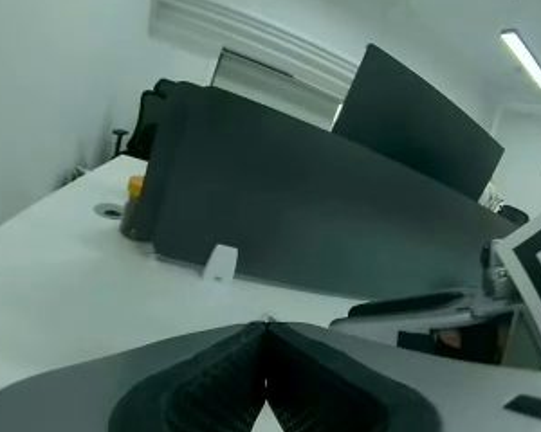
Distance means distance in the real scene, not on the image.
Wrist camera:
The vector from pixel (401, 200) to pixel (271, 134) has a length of 244 millimeters.
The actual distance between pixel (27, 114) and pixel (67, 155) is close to 641 millimeters.
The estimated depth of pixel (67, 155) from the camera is 1654 millimeters.
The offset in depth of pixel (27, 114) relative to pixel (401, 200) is 635 millimeters.
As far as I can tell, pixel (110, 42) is 1693 millimeters from the camera.
